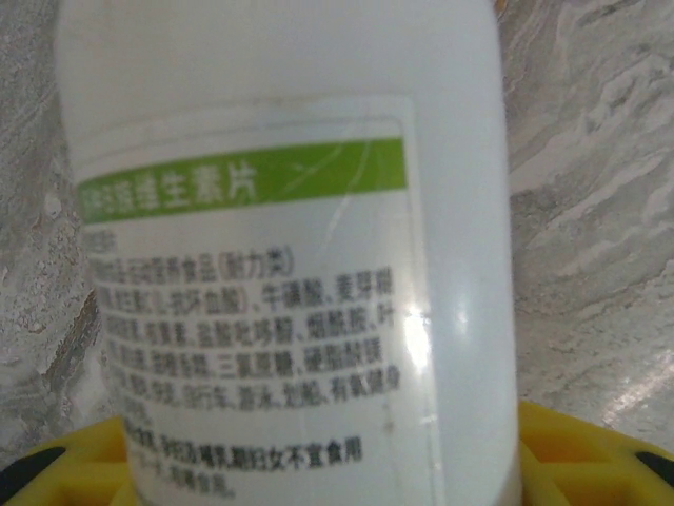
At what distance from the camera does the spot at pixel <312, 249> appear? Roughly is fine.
The spot at pixel <312, 249> has a depth from the camera of 4 cm.
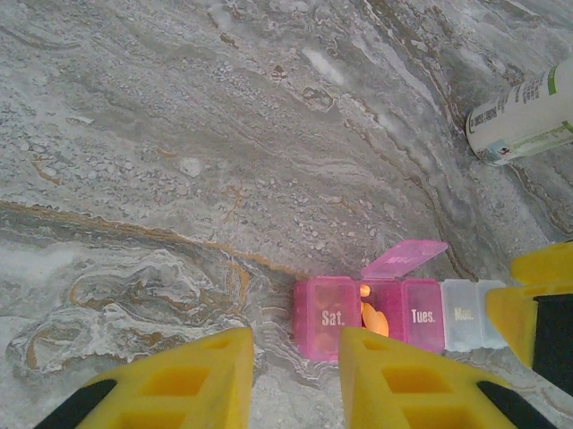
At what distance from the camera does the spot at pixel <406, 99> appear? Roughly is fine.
The spot at pixel <406, 99> has a depth from the camera of 25 cm.
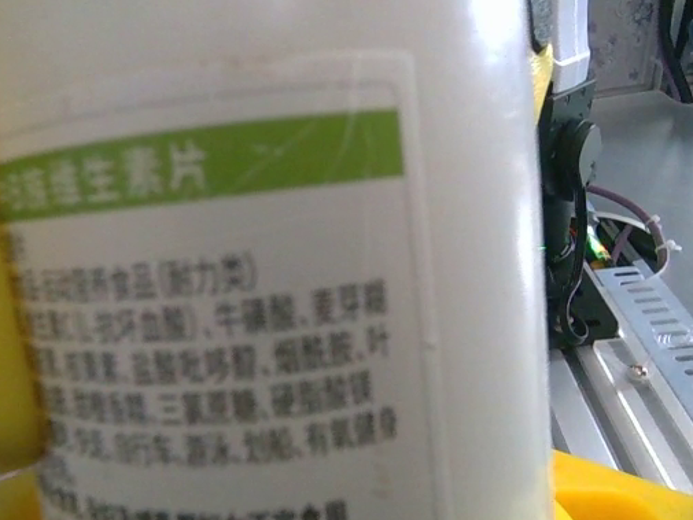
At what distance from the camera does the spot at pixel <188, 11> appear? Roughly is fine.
The spot at pixel <188, 11> has a depth from the camera of 4 cm.
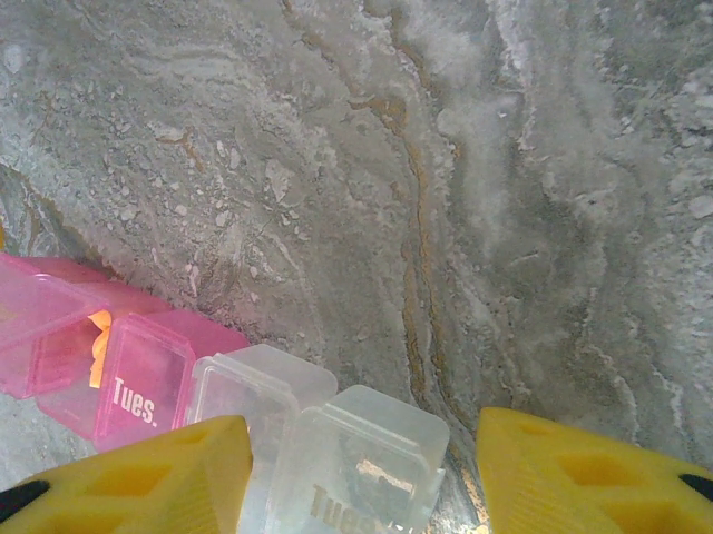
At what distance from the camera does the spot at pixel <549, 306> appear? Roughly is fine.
The spot at pixel <549, 306> has a depth from the camera of 9 cm.
